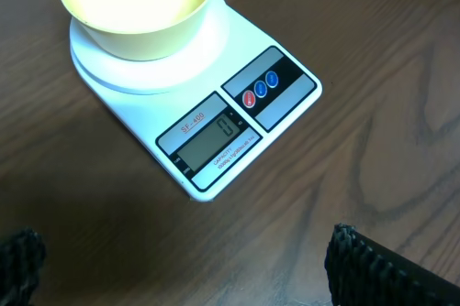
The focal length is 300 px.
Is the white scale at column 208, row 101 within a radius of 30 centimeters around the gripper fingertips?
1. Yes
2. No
1.
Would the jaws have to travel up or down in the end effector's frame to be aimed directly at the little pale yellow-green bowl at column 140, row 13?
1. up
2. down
1.
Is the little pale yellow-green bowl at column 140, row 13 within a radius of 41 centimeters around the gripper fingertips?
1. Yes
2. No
1.
